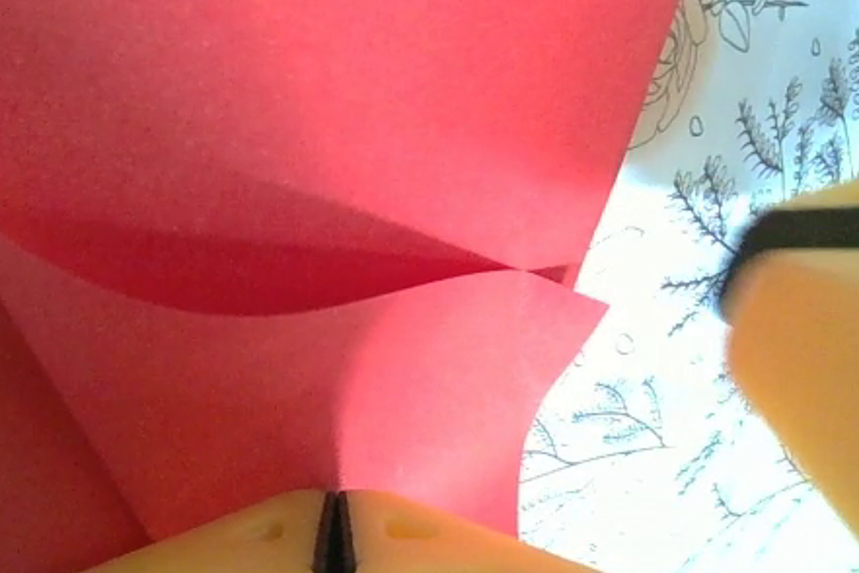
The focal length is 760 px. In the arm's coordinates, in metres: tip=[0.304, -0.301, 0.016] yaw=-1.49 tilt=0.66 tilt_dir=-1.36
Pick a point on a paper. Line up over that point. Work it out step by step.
Paper: at (275, 28)
Spot straight below the gripper: (330, 516)
Error right in the image: about -0.006 m
Error up in the image: about 0.059 m
Image right, in the arm's axes = (cos(yaw), sin(yaw)) = (cos(-1.49), sin(-1.49)) = (0.081, -0.997)
Image up, in the arm's axes = (-sin(yaw), cos(yaw)) = (0.997, 0.081)
Move = error right * image right + error up * image up = -0.006 * (0.081, -0.997) + 0.059 * (0.997, 0.081) = (0.058, 0.011) m
Target = tip + move = (0.304, -0.301) + (0.058, 0.011) = (0.362, -0.290) m
Length of the move = sqrt(0.058^2 + 0.011^2) = 0.059 m
Lined up before the move (within 0.02 m)? 0.059 >= 0.02, so no
